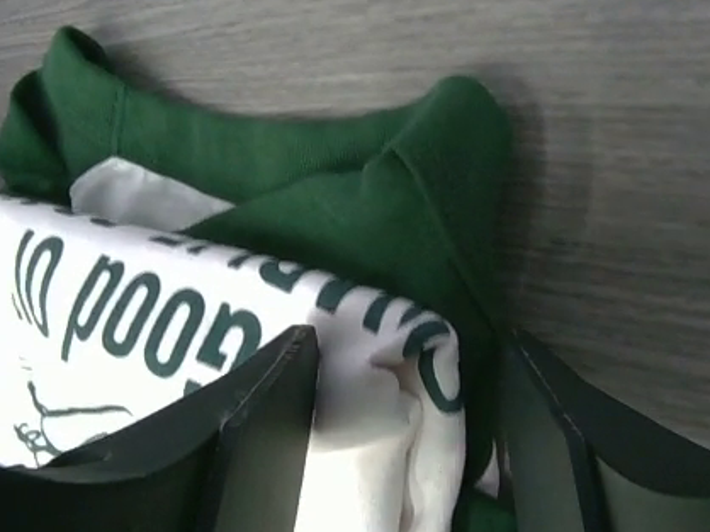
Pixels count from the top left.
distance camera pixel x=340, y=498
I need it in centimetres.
14.1cm

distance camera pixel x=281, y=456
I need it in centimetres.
11.3cm

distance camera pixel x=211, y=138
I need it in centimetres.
20.0cm

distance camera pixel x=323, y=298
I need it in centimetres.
14.9cm

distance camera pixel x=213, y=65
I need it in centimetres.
20.1cm

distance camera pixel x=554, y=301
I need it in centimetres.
14.1cm

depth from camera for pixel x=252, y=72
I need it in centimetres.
19.0cm

